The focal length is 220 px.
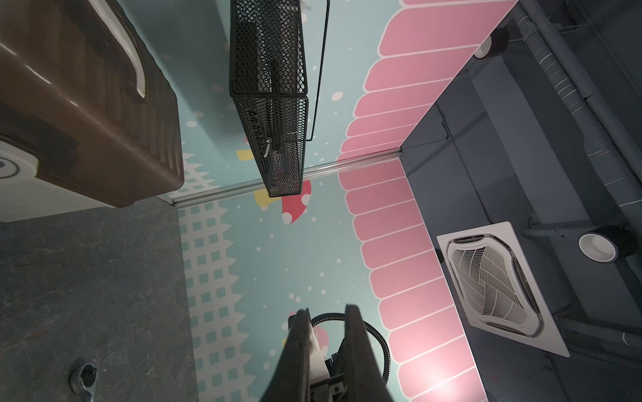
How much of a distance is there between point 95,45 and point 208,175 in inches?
22.66

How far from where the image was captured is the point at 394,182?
1001 mm

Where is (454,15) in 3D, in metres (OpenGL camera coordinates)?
(0.271, 0.348, -0.463)

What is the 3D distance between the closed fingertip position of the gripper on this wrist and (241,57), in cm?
26.4

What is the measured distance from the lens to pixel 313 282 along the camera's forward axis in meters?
0.84

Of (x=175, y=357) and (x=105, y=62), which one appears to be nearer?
(x=105, y=62)

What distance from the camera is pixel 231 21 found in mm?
258

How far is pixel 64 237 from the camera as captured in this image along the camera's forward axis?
362 mm

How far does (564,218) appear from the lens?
1.65m

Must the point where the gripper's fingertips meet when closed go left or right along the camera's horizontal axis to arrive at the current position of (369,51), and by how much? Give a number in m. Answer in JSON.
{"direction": "right", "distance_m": 0.099}

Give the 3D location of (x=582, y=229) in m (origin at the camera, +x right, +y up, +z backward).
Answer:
(1.723, -0.216, -1.488)

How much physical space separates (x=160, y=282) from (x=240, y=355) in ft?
1.17

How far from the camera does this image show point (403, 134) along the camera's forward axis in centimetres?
91.5

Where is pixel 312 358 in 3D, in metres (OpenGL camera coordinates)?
(-0.014, -0.199, -0.292)

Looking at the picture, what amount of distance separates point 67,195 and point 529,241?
2.58 metres

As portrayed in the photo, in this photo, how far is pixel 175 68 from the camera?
0.38 meters

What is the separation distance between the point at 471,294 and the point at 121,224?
2.82 metres

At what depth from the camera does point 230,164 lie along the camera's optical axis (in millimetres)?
721

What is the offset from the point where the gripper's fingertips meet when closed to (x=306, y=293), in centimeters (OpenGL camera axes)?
(-6.2, -28.9, -72.8)

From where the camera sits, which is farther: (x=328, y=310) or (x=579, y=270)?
(x=579, y=270)

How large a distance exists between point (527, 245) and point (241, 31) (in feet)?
8.03

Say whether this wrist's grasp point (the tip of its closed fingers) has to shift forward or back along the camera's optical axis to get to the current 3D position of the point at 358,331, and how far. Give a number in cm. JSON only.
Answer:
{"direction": "back", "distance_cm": 1.8}

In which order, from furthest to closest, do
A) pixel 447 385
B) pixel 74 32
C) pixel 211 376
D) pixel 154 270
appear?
pixel 447 385 → pixel 211 376 → pixel 154 270 → pixel 74 32

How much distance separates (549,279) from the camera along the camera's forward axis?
1775 millimetres

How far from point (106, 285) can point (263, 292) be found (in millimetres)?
462

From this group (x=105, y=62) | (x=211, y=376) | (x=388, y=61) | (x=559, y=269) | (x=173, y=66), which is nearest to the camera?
(x=105, y=62)

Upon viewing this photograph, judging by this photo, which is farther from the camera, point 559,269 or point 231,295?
point 559,269
